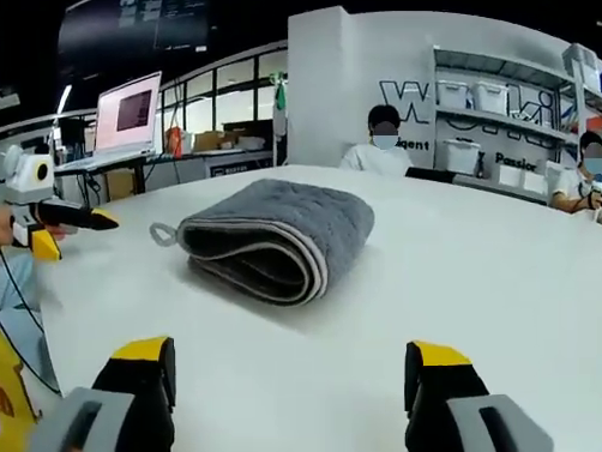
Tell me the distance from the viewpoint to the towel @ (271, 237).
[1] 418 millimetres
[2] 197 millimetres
[2]
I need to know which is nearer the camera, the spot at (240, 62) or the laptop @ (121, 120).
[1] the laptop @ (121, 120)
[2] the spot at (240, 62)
[1]
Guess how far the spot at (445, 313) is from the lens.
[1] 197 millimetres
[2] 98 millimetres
[1]
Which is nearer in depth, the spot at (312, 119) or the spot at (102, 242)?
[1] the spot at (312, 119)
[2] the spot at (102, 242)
[2]
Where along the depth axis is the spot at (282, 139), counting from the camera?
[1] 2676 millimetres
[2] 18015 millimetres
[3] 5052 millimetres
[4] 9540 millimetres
[1]
